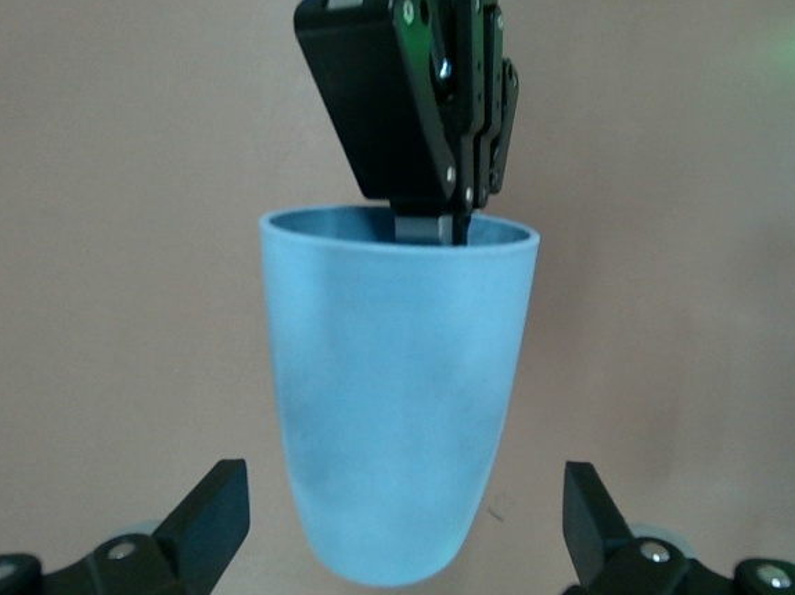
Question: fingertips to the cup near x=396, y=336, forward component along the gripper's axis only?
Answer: About 0.005 m.

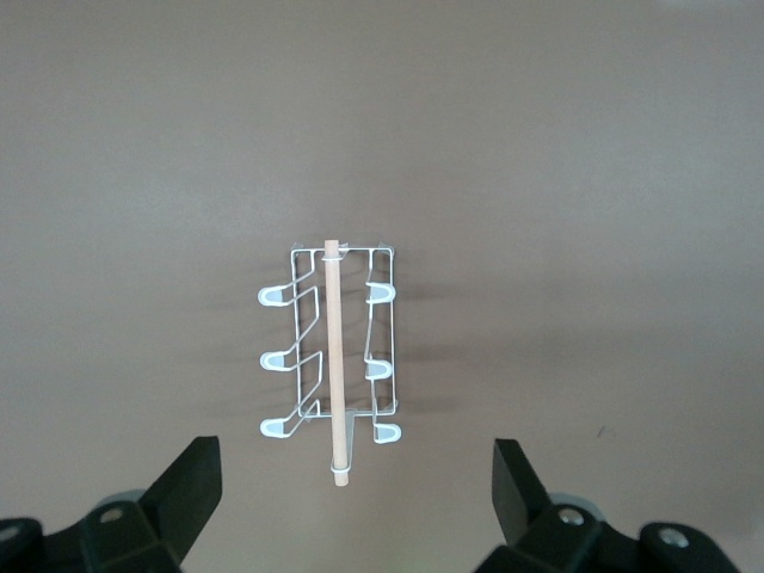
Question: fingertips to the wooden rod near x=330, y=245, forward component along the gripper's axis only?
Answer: About 0.283 m.

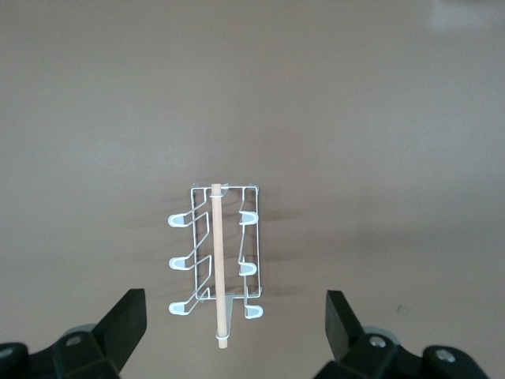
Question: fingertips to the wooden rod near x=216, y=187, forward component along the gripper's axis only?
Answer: About 0.286 m.

